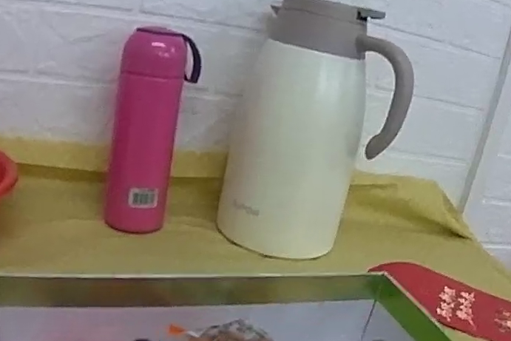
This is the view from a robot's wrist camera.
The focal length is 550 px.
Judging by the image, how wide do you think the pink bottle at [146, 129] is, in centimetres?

6.3 centimetres

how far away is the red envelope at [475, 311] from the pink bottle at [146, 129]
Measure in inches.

14.7 inches

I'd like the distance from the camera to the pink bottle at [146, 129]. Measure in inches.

20.1 inches

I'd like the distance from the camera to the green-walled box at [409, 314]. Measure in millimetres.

383 millimetres

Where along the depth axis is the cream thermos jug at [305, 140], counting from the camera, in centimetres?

52.6 centimetres

